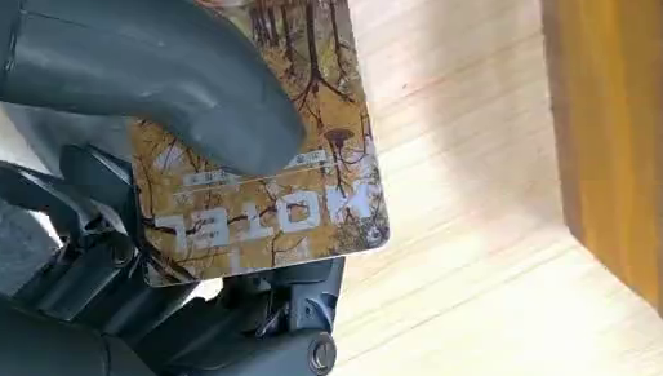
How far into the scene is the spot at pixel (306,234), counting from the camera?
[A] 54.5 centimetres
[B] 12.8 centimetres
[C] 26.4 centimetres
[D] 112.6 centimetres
[B]
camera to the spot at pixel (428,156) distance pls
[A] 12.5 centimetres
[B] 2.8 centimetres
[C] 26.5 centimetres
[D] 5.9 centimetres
[C]
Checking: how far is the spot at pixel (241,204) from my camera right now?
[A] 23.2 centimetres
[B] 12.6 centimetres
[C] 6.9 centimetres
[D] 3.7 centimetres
[B]
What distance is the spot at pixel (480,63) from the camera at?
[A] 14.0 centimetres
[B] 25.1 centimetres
[B]
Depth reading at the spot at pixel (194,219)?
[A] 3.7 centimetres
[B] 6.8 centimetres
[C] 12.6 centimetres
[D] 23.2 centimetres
[C]
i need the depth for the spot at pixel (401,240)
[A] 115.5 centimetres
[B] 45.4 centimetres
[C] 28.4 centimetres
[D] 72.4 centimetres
[C]
